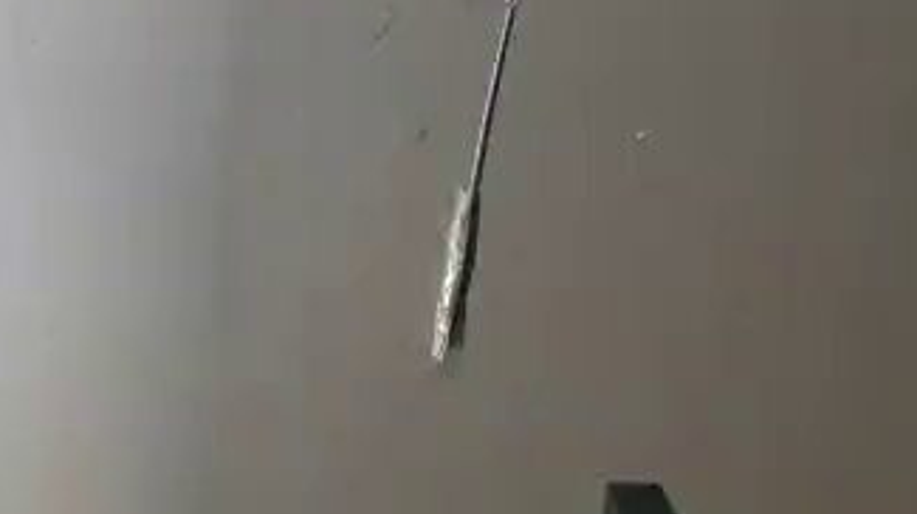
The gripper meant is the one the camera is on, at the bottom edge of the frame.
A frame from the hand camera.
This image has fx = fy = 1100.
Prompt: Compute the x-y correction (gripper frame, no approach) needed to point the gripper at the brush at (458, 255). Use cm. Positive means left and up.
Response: [-6.4, -7.1]

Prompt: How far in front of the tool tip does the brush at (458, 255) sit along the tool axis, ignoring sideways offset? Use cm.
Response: 42.2

